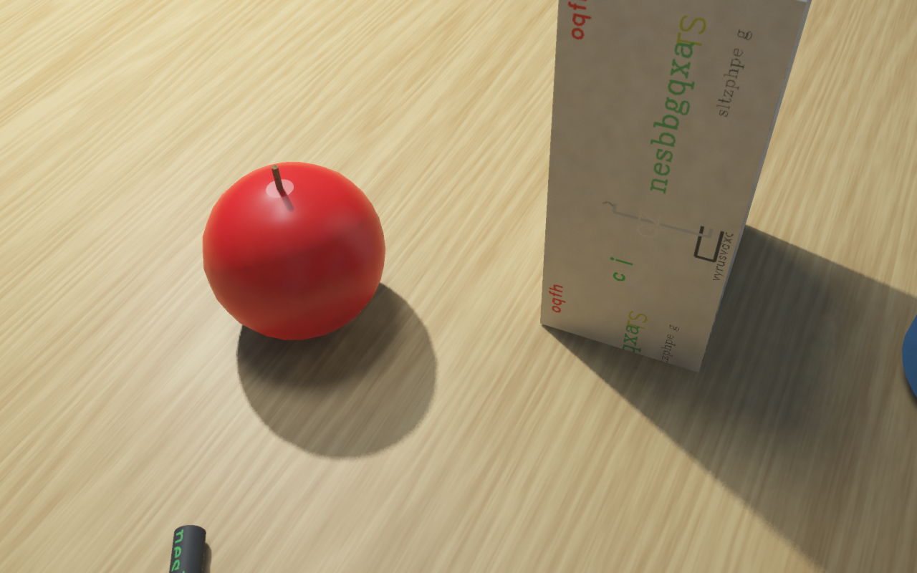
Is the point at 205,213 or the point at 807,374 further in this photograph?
the point at 205,213

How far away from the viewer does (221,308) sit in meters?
0.365

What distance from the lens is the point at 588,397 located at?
0.327m

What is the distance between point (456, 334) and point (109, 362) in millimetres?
142

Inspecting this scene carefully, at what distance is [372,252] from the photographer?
32.6 cm

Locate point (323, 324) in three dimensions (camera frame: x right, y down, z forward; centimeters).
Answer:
(-5.1, 1.4, 32.4)

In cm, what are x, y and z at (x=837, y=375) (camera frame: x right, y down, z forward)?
(14.7, 3.5, 33.0)

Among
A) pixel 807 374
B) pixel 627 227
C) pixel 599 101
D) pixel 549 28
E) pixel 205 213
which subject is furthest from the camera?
pixel 549 28

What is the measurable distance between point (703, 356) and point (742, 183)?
8.6 centimetres

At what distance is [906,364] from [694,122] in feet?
0.470

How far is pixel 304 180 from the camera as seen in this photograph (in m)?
0.320

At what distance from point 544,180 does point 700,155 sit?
0.156m

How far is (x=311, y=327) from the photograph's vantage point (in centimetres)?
32.3

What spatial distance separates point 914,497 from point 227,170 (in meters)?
0.331

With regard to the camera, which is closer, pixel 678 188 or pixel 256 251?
pixel 678 188

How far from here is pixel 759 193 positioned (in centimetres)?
40.2

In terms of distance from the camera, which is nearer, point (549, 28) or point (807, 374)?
point (807, 374)

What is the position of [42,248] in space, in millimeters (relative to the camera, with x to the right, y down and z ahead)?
(-192, -18, 394)

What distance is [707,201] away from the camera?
0.895 feet

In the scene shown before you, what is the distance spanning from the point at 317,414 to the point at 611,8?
0.597 ft

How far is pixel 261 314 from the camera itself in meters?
0.316

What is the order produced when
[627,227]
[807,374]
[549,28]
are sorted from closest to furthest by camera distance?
[627,227]
[807,374]
[549,28]

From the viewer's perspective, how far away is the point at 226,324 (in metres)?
0.359
